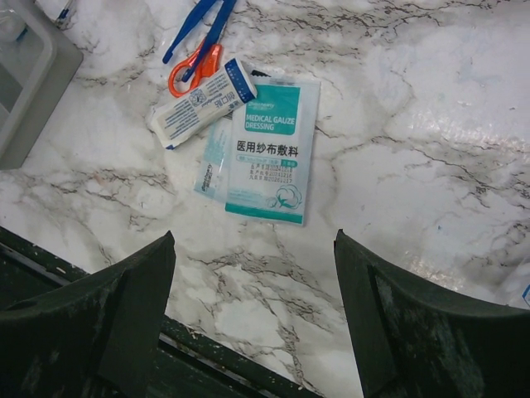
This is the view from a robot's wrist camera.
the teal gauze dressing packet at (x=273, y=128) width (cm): 6
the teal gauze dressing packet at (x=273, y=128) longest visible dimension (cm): 10
